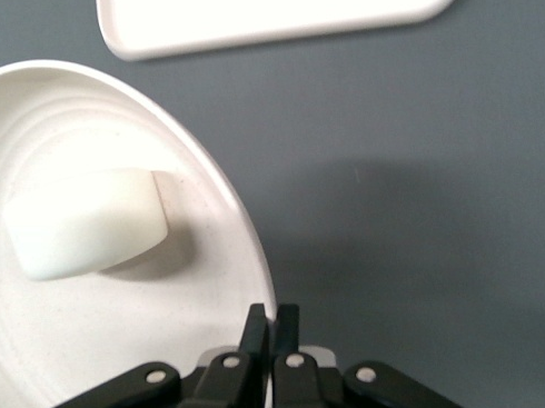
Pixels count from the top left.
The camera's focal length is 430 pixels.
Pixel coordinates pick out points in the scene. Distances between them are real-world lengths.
So how far is the point at x=362, y=142 from the point at x=315, y=148? Reply in plain English. About 3.7 centimeters.
Estimate depth: the point at x=209, y=69. Reply in plain English. Somewhere near 35.4 centimeters.
For this image, determine the depth of the plate at x=68, y=360. Reply in plain English. It's 22.7 centimeters away.
